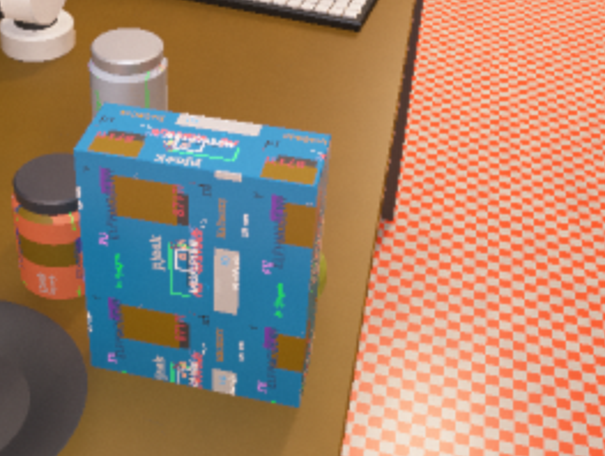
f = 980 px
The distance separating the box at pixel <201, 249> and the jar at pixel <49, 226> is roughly 6.4 inches.
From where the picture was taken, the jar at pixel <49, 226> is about 30.5 inches away.
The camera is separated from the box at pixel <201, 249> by 26.8 inches.
